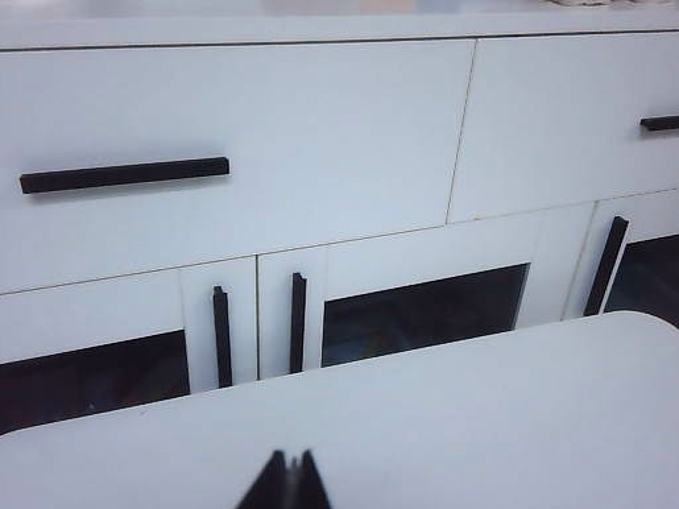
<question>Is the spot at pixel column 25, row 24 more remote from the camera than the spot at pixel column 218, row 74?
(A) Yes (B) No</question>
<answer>(B)</answer>
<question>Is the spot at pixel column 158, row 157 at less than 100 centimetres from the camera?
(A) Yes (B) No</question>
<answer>(A)</answer>
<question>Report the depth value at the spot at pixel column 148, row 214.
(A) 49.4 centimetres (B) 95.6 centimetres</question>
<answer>(A)</answer>
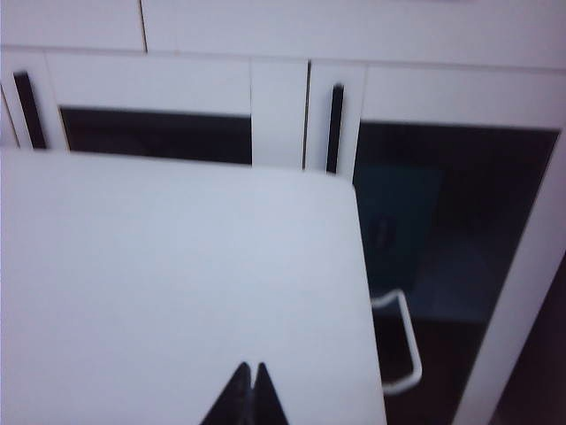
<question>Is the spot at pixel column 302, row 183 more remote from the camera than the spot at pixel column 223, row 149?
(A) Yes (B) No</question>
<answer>(B)</answer>
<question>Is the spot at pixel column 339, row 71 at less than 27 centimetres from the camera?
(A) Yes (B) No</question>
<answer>(B)</answer>
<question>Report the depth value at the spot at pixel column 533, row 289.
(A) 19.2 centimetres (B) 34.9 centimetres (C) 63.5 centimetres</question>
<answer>(C)</answer>
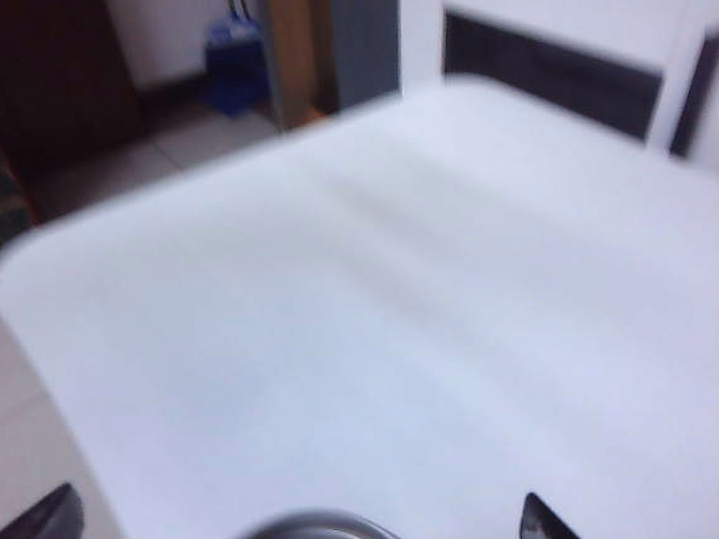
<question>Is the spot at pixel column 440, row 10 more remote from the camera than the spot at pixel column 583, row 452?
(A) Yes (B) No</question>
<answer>(A)</answer>
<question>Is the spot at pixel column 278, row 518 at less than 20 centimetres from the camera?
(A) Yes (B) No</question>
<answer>(B)</answer>
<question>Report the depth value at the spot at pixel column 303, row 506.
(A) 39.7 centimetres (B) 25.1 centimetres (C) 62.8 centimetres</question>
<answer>(B)</answer>
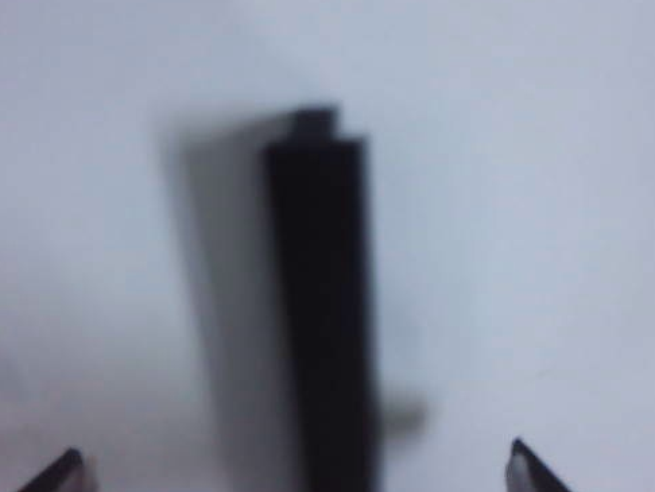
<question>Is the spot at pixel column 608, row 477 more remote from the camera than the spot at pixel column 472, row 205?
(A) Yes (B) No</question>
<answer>(A)</answer>
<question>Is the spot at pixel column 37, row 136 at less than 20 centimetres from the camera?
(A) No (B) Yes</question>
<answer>(B)</answer>
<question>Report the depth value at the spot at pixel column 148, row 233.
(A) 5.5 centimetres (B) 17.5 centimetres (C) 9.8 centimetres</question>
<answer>(C)</answer>
